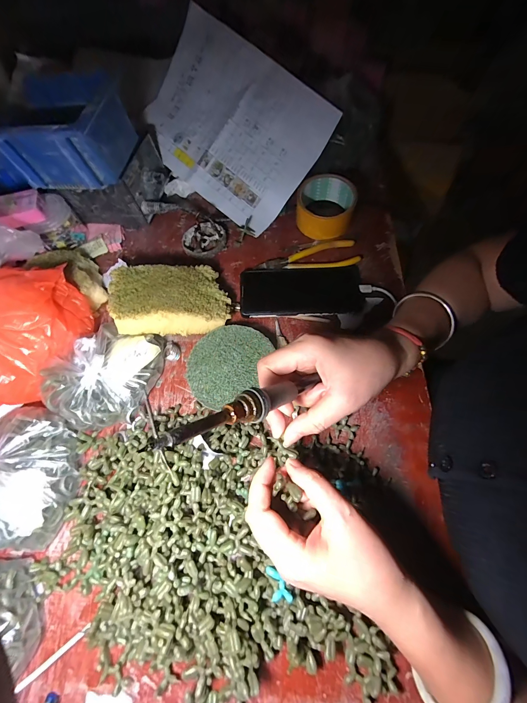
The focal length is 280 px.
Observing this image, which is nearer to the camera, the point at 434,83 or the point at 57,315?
the point at 57,315

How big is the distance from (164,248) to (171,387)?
0.24 m

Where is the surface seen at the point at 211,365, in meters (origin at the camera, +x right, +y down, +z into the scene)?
(-0.063, 0.018, 0.343)

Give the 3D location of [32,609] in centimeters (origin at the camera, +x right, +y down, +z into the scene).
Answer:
(-21.2, 23.6, 25.9)

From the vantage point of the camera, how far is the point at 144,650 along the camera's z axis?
23.2 cm

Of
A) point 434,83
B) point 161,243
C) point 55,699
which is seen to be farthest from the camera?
point 434,83

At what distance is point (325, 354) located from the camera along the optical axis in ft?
0.72

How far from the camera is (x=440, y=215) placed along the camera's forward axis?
26.26 inches

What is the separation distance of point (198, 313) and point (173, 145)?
0.34 m

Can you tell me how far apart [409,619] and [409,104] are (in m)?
0.88

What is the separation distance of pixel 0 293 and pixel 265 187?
0.38 m

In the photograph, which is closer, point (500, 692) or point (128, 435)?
point (500, 692)

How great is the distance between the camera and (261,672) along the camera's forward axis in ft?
0.81

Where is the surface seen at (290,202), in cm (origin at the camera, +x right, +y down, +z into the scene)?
(4.5, -24.5, 46.5)

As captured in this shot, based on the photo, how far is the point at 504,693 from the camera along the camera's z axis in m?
0.18

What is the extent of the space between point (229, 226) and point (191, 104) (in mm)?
221

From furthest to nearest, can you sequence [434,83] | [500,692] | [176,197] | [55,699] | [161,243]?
[434,83]
[176,197]
[161,243]
[55,699]
[500,692]

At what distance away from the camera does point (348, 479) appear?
0.29m

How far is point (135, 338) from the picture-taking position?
345 mm

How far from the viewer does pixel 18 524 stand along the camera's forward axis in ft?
0.88

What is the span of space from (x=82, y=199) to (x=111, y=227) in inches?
2.03

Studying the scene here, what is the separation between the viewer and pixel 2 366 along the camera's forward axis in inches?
11.68

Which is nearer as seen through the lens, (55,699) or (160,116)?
(55,699)
